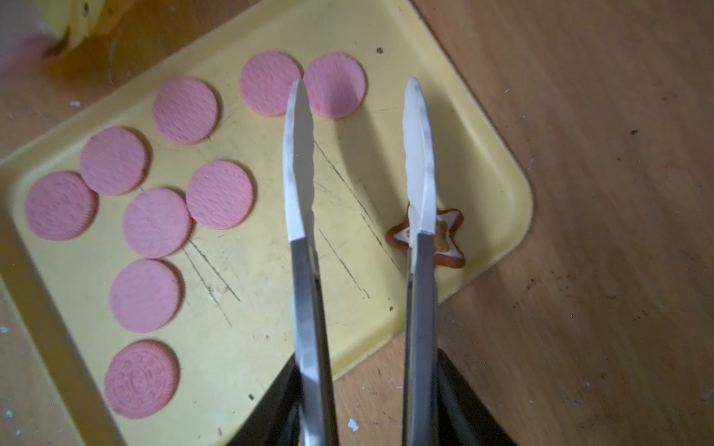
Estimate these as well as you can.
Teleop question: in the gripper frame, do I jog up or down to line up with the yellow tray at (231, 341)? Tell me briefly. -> It's down.
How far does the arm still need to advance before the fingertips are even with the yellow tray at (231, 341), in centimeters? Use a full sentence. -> The yellow tray at (231, 341) lies ahead of the gripper tips, along the gripper axis, by 4.9 cm.
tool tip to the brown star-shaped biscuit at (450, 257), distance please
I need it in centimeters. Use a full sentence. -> Measured from the fingertips, the brown star-shaped biscuit at (450, 257) is 8.9 cm away.
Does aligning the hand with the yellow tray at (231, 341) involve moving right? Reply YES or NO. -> NO
